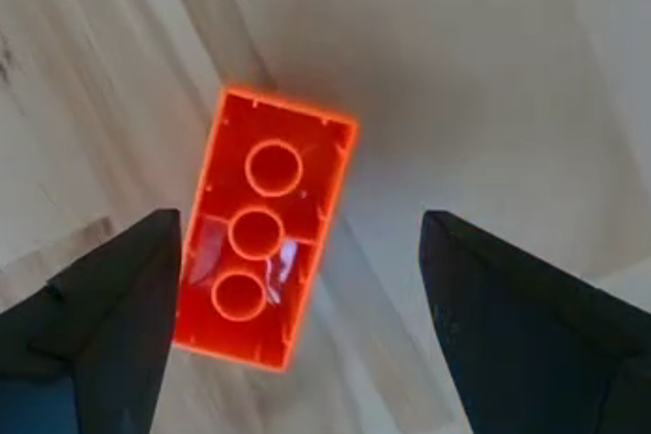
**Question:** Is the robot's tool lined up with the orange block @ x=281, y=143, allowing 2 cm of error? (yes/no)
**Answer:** Yes

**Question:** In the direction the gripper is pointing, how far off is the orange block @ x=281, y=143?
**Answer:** 3.1 cm

